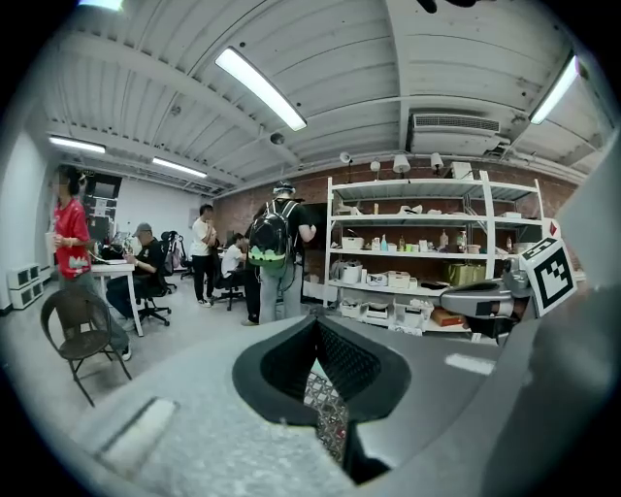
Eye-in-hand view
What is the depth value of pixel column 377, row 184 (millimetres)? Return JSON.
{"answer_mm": 1603}

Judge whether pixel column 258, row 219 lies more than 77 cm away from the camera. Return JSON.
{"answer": true}

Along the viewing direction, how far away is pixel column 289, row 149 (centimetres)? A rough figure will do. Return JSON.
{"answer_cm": 247}

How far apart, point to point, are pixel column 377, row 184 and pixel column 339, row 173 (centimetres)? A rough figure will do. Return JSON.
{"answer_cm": 107}

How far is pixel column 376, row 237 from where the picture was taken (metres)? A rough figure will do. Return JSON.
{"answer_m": 2.15}

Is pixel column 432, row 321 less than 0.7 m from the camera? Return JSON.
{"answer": false}

